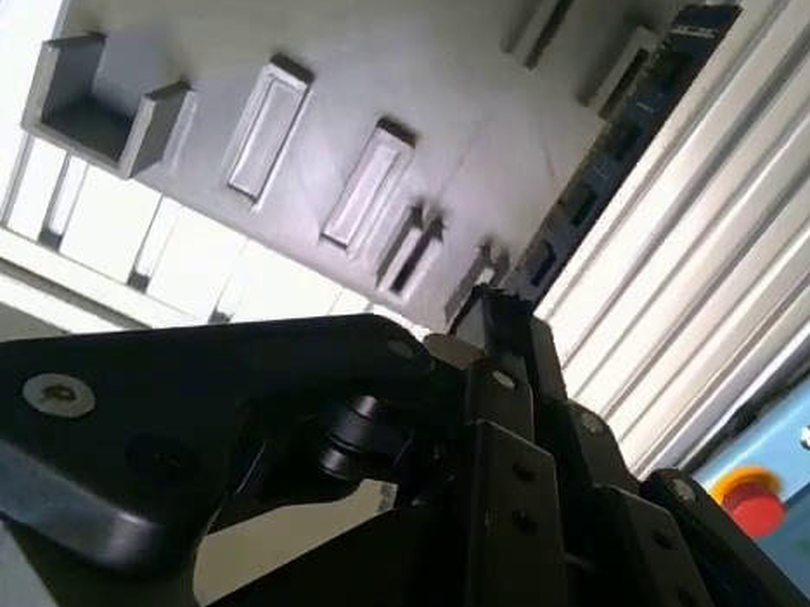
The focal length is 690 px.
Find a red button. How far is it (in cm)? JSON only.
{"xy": [752, 504], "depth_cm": 34.7}
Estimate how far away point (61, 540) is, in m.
0.066
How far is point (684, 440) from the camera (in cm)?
38.7
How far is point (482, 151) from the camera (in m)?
0.294
